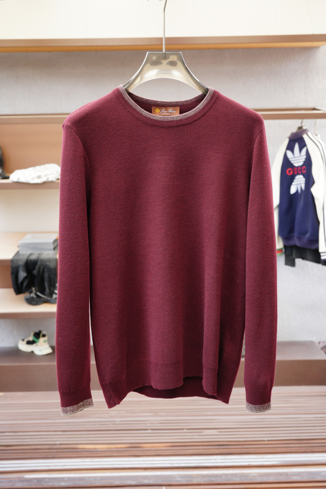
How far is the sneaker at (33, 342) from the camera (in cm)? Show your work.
Opposite edges: (18, 347), (50, 347)
True size across the view ≈ 22.0 cm
Apparent size = 50 - 18 = 32 px
Focal length ≈ 570 px
Distance = focal length * true size / apparent size = 570 * 22.0 / 32 = 391.9 cm
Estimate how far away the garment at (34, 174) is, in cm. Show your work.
Opposite edges: (9, 179), (60, 170)
True size across the view ≈ 29.3 cm
Apparent size = sqrt((60 - 9)^2 + (179 - 170)^2) = 52 px
Distance = focal length * true size / apparent size = 570 * 29.3 / 52 = 321.2 cm
